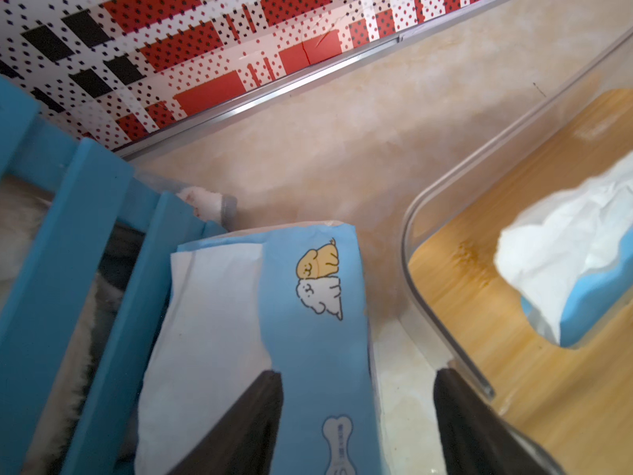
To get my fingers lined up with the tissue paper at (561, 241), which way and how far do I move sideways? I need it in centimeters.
Looks like 8 centimeters to the right.

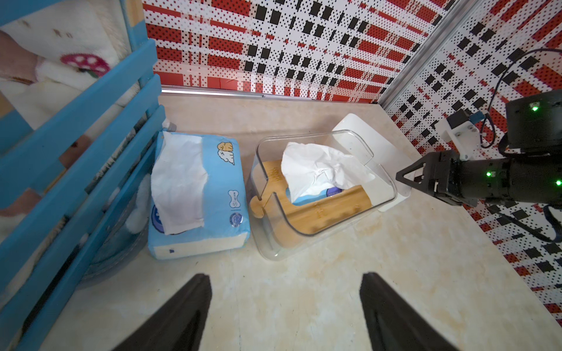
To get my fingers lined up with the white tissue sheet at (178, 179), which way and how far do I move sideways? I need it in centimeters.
Looks like 12 centimeters to the left.

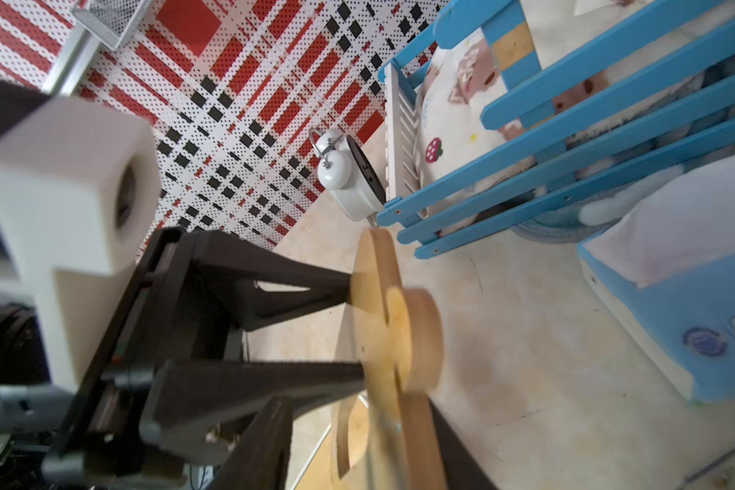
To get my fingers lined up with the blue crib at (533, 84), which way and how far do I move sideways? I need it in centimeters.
Looks like 13 centimeters to the right.

